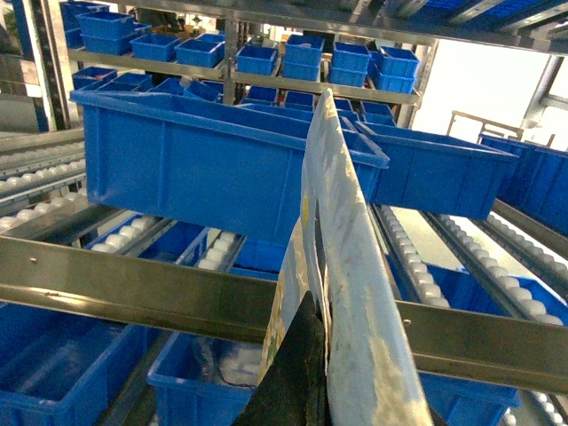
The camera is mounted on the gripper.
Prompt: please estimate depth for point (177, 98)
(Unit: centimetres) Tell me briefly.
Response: Approximately 77cm.

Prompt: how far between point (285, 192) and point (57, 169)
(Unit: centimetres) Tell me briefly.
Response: I get 63cm.

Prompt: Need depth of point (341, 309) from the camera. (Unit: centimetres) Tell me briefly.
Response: 8cm from the camera.

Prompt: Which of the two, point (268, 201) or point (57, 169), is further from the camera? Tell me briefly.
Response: Point (57, 169) is further away.

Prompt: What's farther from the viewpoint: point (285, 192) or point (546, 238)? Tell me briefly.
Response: Looks like point (546, 238).

